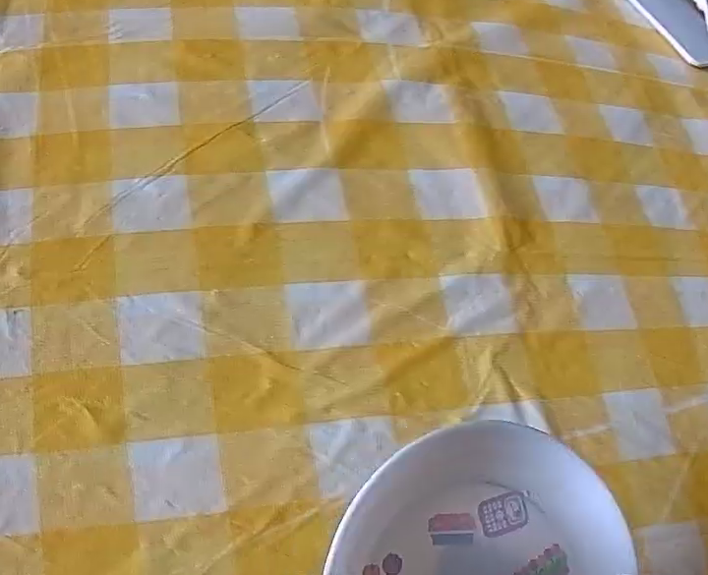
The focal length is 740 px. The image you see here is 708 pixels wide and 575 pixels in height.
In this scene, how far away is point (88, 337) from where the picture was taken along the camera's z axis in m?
0.250

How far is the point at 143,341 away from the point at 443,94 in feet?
0.639

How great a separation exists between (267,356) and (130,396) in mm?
52

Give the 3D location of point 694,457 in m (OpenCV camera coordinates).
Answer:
(0.150, 0.069, 0.290)

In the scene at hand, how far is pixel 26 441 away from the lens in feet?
0.739

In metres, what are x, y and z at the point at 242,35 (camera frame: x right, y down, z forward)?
(-0.053, -0.125, 0.344)

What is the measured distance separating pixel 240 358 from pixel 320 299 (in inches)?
1.58

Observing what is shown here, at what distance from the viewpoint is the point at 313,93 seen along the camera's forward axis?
0.334 metres

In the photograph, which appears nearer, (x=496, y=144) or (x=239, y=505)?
(x=239, y=505)

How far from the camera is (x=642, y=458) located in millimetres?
283

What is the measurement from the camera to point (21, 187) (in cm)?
27.3

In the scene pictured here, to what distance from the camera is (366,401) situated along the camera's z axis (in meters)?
0.264

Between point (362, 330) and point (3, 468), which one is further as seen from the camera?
point (362, 330)

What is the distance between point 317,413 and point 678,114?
0.301m

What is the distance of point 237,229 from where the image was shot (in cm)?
28.7

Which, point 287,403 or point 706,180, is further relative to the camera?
point 706,180

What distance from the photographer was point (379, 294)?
28.8cm
